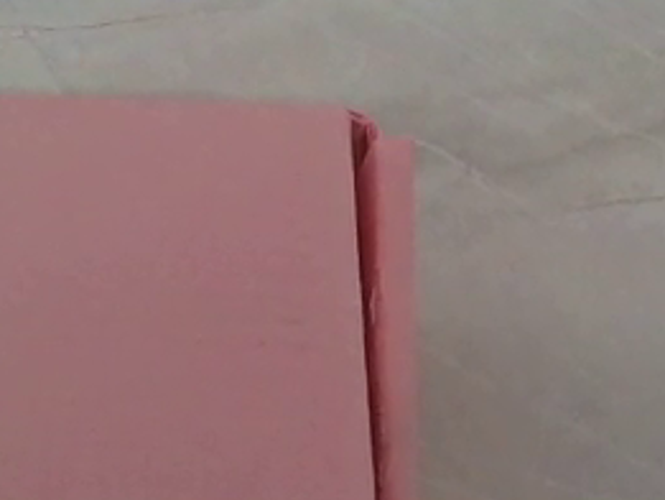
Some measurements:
need distance pixel (64, 345) to pixel (572, 261)
I need it in centimetres. -> ~9.6 cm
Which sits in front relative to the camera, pixel (572, 261) or pixel (126, 225)? -> pixel (126, 225)
When you look at this picture and think about how far things are from the camera, which would you say is nearer, pixel (90, 161) or pixel (533, 67)? -> pixel (90, 161)
What depth does the camera see pixel (64, 345) at in centimetres? -> ~11.0 cm
From this vantage point, how far off is pixel (327, 11) in centimetres? -> ~20.0 cm
